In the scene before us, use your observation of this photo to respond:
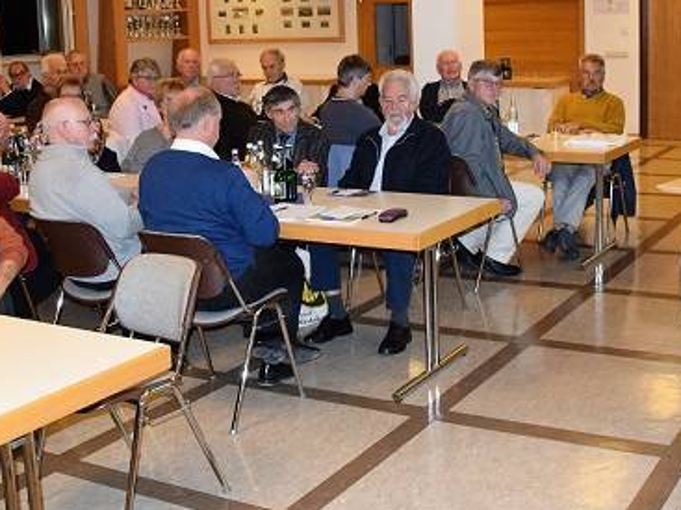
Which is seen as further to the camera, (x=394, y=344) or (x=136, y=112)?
(x=136, y=112)

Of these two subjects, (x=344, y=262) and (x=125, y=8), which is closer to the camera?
(x=344, y=262)

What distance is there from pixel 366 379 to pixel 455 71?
3173 mm

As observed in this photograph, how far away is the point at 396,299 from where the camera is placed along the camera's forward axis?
5.26m

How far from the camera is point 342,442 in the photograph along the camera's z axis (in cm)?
415

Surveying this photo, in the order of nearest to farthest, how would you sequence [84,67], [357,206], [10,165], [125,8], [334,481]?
[334,481] < [357,206] < [10,165] < [84,67] < [125,8]

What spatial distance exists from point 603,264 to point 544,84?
4.84 meters

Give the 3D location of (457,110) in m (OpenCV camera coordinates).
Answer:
(0.64, -0.79, 6.12)

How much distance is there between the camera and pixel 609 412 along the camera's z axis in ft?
14.0

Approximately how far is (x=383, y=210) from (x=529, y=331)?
1.19 meters

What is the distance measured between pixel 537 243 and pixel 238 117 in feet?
6.92

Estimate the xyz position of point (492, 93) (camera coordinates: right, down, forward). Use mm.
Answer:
(907, -964, 6642)

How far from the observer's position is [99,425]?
4.51m

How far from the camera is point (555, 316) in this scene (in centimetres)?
566

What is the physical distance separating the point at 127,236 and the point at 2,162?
210 cm

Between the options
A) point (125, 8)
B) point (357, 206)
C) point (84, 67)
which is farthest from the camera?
point (125, 8)

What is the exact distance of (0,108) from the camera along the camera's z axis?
31.8ft

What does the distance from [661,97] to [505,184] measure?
724 cm

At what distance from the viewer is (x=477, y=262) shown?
6.65 metres

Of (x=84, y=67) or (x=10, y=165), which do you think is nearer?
(x=10, y=165)

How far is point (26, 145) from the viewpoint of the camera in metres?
6.59

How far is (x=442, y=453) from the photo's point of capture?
3980mm

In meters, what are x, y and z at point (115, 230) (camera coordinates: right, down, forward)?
(-0.92, -0.10, 4.75)
